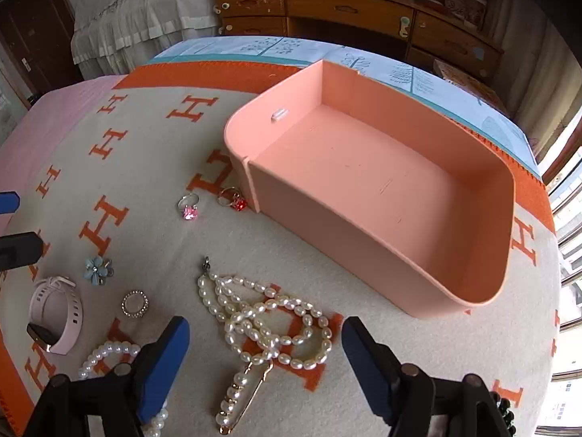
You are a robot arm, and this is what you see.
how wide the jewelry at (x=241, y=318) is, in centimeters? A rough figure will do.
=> 4 centimeters.
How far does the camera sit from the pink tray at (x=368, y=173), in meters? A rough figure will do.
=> 0.16 meters.
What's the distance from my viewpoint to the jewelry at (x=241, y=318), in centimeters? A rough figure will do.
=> 13 centimeters.
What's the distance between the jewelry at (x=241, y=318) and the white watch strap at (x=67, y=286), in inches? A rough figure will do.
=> 6 inches.
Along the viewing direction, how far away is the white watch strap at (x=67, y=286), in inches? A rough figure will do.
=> 6 inches.
